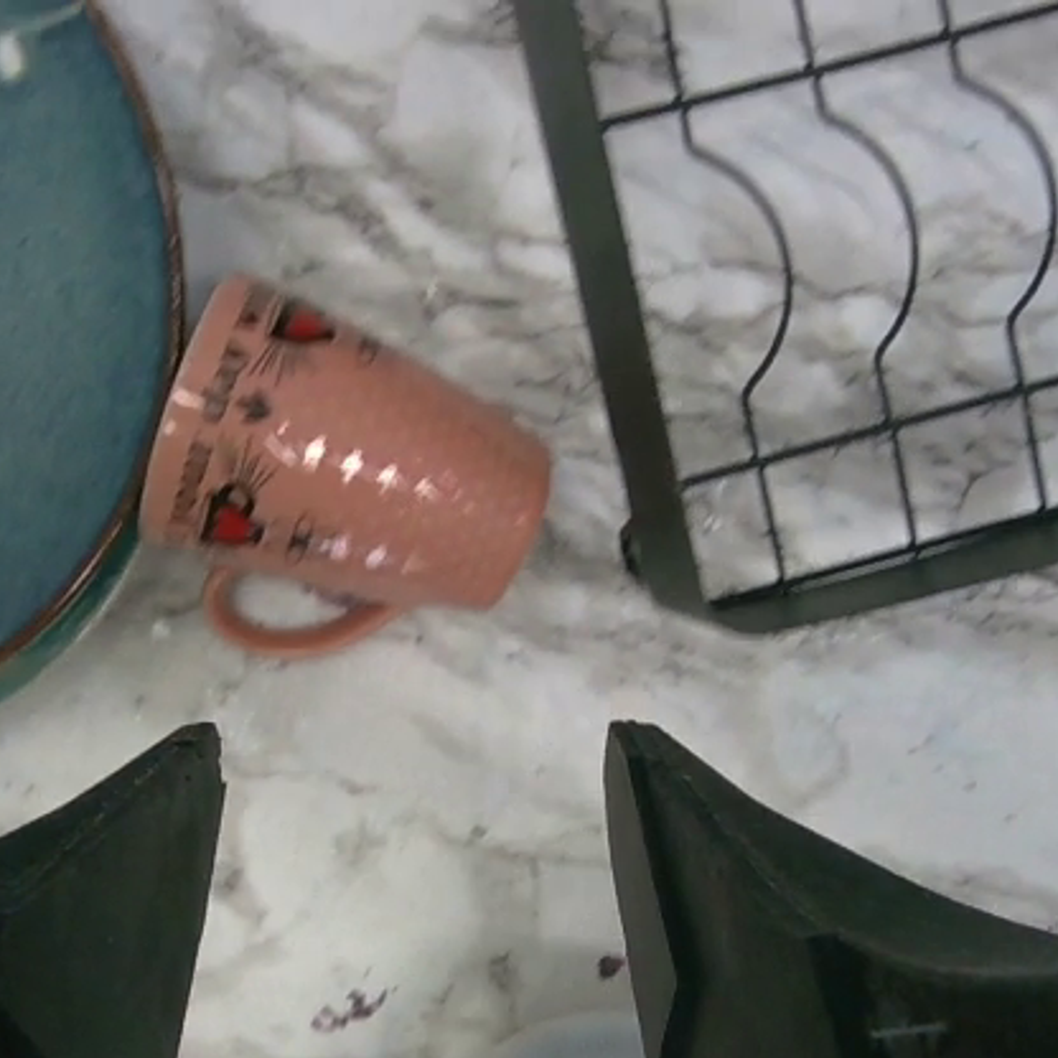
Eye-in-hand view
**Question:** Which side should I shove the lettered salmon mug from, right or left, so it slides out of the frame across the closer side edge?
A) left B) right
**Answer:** B)

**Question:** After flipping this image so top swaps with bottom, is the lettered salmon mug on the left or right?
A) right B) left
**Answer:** B)

